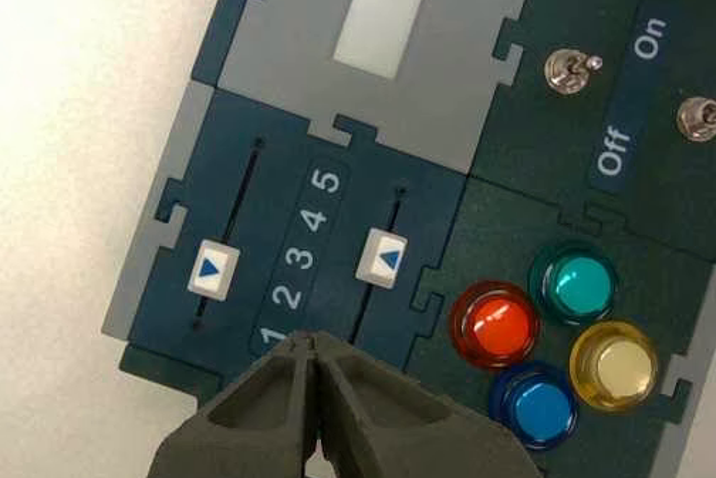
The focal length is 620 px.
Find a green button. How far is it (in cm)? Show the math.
Pixel: (580, 282)
Edges: (549, 286), (613, 286)
Span in pixels = 613 - 549 = 64 px
Actual span ~ 2.3 cm
Depth = focal length * actual span / span in pixels = 620 * 2.3 / 64 = 22.3 cm
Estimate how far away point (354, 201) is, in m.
0.229
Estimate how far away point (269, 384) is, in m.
0.106
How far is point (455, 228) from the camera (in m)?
0.230
